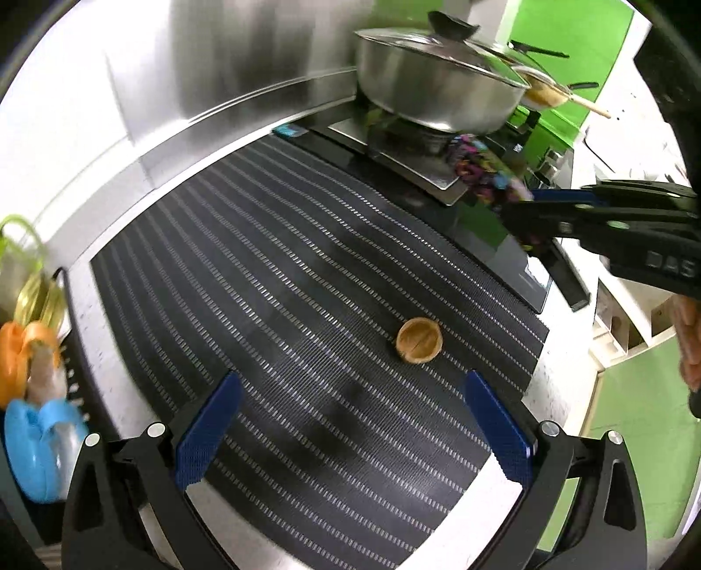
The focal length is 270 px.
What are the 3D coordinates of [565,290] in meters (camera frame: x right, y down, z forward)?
(0.124, -0.004, 0.122)

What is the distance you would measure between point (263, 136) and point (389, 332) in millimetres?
325

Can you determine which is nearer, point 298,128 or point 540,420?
point 540,420

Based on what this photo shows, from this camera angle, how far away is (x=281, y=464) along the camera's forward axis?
0.517ft

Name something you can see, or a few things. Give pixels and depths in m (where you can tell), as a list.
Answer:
- glass lid (416, 41)
- printed box (481, 176): 0.124 m
- black striped mat (272, 281): 0.220 m

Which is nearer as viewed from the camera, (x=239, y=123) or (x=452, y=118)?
(x=452, y=118)

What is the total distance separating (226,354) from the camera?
0.617ft

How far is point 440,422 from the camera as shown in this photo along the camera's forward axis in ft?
0.60

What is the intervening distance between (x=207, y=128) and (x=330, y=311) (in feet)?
0.98

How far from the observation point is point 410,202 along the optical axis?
0.904ft

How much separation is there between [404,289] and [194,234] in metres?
0.21

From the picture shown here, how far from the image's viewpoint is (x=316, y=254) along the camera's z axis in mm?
236

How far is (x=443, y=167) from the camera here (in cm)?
30.5

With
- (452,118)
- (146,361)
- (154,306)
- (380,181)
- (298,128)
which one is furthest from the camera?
(298,128)

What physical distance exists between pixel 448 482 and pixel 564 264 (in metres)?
0.17

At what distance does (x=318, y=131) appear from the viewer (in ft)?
1.05

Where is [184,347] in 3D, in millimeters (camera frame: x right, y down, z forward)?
(-136, 40, 185)

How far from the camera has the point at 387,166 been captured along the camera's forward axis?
29.2 cm
